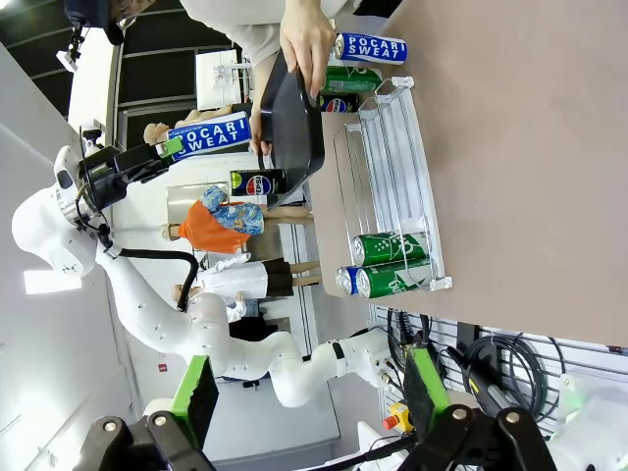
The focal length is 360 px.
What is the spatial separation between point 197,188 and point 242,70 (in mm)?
1633

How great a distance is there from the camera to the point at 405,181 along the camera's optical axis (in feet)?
2.150

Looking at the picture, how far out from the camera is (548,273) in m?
0.372

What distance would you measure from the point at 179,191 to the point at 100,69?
200.1cm

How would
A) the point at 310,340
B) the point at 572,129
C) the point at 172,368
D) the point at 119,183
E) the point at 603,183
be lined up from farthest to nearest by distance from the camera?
1. the point at 310,340
2. the point at 172,368
3. the point at 119,183
4. the point at 572,129
5. the point at 603,183

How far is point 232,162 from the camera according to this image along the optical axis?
15.064 ft

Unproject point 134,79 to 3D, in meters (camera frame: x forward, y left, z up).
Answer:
(4.109, 2.476, 2.238)

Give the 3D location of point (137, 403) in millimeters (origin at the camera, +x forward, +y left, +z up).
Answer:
(3819, 2253, -2058)

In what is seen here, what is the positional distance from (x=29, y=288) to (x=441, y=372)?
2.687 meters

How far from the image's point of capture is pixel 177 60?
4.282m

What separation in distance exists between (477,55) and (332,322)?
3928 millimetres

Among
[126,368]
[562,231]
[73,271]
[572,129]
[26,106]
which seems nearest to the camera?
[572,129]

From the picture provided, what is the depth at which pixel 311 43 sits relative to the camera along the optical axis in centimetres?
44.4

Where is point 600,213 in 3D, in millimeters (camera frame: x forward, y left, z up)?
(291, -304, 31)

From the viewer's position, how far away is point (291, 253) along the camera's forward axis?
4.767 metres

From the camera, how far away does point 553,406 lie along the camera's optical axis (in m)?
0.488

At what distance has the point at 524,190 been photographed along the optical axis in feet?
1.297

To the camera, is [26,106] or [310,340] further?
[310,340]

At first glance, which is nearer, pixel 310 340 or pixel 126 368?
pixel 126 368

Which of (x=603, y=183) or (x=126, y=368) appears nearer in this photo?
(x=603, y=183)

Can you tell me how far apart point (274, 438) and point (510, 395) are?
488.3 centimetres

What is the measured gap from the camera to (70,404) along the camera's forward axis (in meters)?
2.178

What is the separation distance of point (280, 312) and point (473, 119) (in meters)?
4.372
